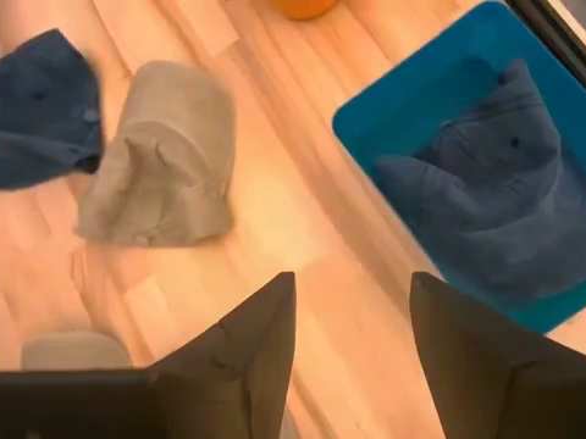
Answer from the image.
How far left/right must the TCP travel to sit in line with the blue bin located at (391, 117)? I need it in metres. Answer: Right by 0.063m.
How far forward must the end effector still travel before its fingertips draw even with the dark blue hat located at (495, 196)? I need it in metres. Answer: Around 0.206m.
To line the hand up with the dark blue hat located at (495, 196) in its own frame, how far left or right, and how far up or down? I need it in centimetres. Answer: Right by 12.9cm, down by 3.6cm.
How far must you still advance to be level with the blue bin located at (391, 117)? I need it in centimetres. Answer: Around 32.8cm.
